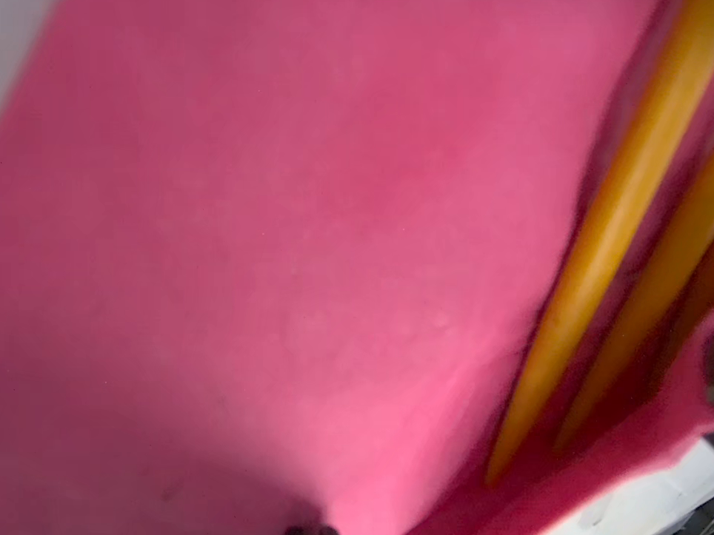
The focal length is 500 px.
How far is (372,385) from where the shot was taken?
0.257ft

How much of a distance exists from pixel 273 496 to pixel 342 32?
66mm

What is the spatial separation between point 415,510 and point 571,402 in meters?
0.04

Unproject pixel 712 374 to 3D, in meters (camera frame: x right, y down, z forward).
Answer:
(0.051, 0.015, 0.078)

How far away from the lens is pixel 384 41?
0.05 meters

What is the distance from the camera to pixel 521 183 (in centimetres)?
6.7

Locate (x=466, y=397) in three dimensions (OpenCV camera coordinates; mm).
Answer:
(20, 23, 95)

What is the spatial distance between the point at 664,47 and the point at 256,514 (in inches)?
3.33

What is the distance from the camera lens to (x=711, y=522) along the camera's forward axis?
340mm

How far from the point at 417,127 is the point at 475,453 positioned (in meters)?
0.08

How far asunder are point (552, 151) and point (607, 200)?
1.7cm

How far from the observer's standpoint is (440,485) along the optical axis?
0.11 meters

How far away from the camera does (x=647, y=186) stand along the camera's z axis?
0.247 feet

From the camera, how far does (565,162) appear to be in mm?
70

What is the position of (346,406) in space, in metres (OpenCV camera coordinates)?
(-0.002, 0.020, 0.078)

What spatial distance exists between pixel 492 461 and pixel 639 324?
0.04 m

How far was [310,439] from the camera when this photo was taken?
0.253ft

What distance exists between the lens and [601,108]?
0.221 ft
